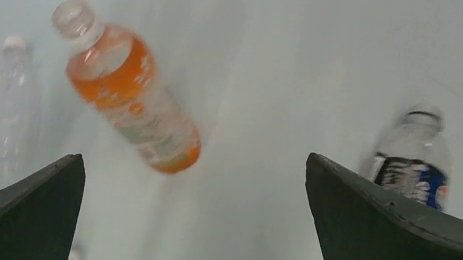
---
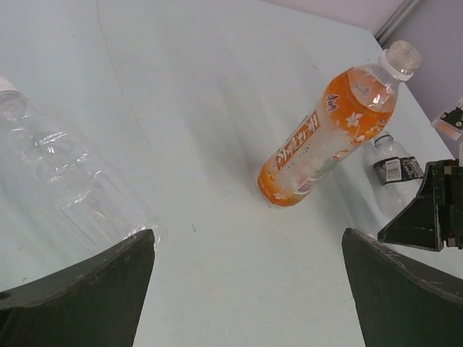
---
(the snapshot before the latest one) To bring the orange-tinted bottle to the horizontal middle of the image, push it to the right.
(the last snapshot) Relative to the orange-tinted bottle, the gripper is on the left.
